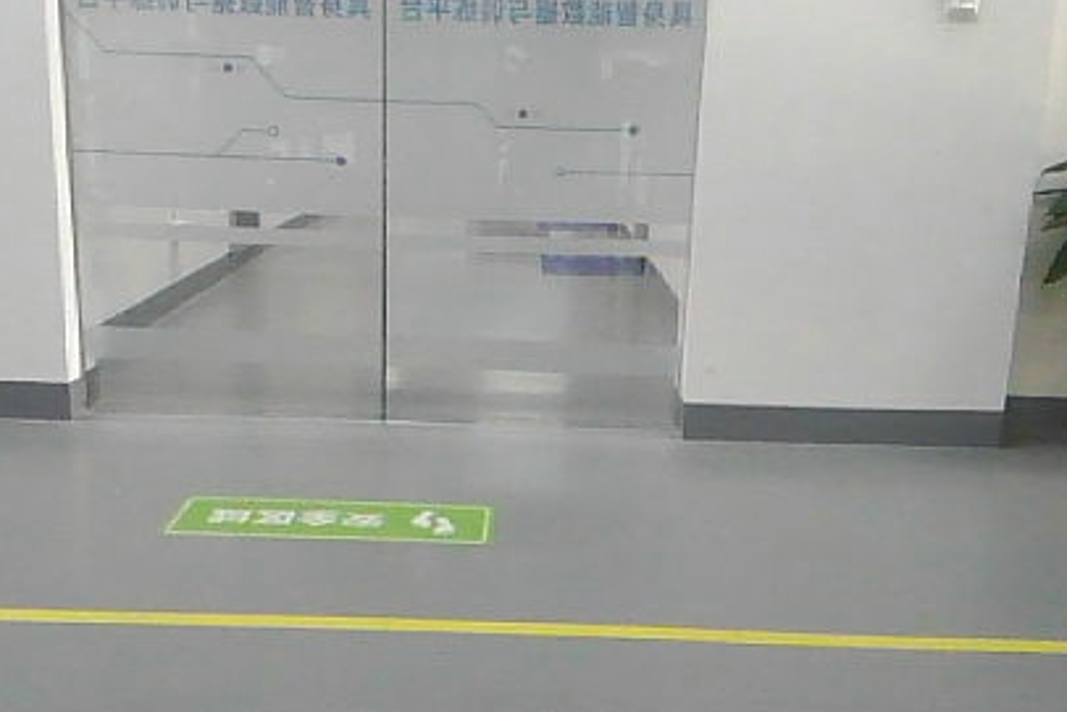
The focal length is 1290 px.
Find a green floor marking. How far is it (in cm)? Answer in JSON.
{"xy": [208, 513], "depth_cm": 302.3}
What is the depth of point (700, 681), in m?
2.243
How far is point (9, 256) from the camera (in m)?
3.698
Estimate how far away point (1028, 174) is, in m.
3.600
